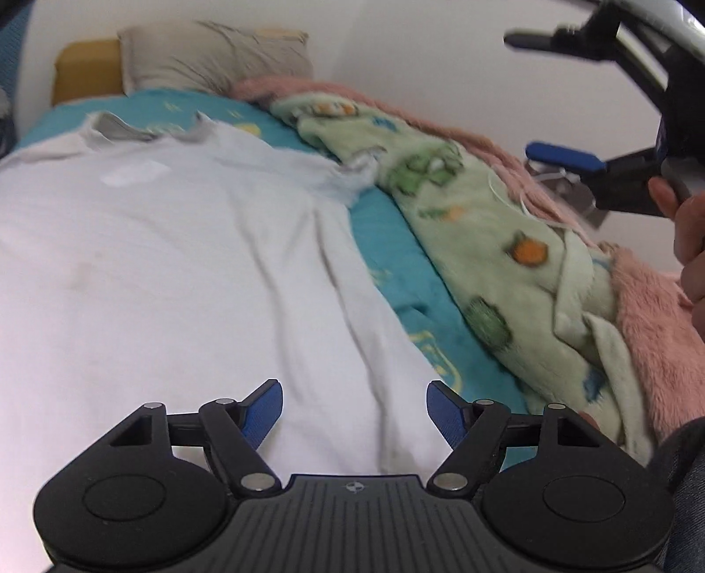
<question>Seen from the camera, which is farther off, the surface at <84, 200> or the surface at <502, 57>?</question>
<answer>the surface at <502, 57></answer>
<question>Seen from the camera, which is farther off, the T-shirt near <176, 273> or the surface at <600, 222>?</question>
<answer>the surface at <600, 222></answer>
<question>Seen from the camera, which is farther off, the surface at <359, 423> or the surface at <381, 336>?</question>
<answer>the surface at <381, 336></answer>
